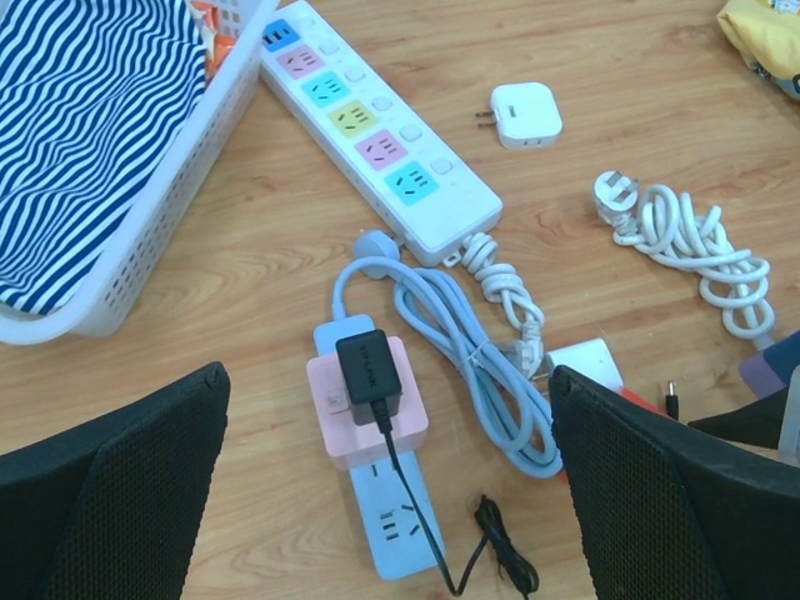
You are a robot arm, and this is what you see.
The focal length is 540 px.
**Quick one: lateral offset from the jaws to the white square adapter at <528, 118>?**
Right by 4.7 inches.

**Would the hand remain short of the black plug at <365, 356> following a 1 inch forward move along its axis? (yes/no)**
Yes.

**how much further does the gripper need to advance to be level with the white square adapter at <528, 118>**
14.3 inches.

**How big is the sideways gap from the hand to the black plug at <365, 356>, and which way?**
Left by 0.5 inches.

